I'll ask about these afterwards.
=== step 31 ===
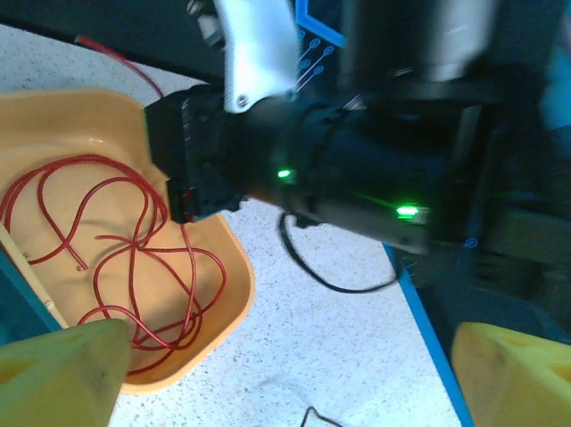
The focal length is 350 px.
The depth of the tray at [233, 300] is 328 mm.
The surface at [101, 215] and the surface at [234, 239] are 127 mm apart.
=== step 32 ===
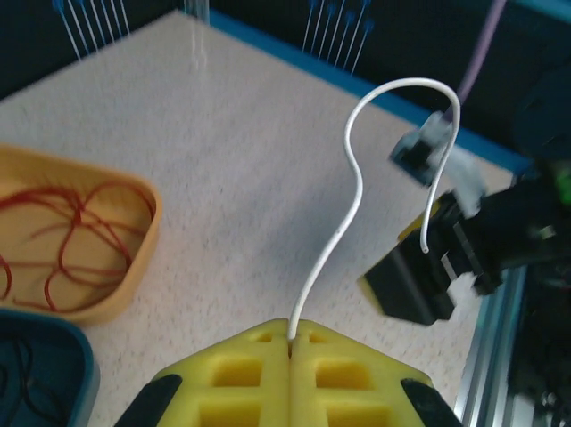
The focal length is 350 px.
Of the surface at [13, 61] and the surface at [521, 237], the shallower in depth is the surface at [521, 237].
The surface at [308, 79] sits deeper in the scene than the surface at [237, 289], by 239 mm.
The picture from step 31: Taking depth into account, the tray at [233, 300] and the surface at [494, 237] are 259 mm apart.
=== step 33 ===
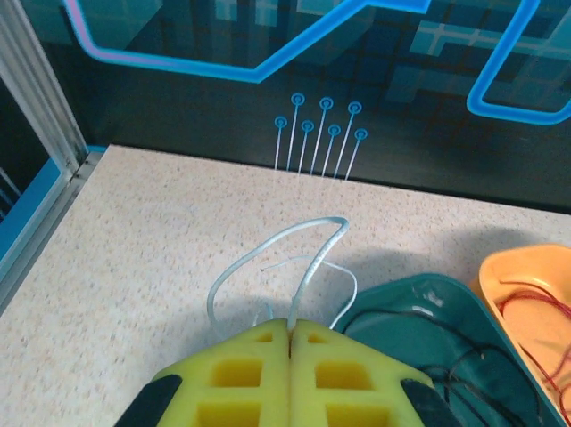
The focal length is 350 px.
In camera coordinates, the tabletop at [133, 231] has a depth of 444 mm.
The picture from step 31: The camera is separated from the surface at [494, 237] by 107 mm.
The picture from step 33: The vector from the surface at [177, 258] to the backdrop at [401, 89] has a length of 342 mm.
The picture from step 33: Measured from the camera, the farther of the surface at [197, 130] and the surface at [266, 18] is the surface at [197, 130].
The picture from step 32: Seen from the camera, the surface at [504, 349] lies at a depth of 395 mm.
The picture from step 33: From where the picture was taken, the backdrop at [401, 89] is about 417 mm away.
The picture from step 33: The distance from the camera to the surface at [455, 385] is 362 mm.
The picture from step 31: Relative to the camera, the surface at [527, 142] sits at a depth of 104 mm.
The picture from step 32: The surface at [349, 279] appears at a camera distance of 418 mm.
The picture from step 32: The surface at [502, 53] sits 520 mm from the camera.
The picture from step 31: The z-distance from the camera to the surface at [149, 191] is 358 mm.
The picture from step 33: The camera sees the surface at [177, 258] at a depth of 426 mm.
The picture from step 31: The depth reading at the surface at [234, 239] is 336 mm.
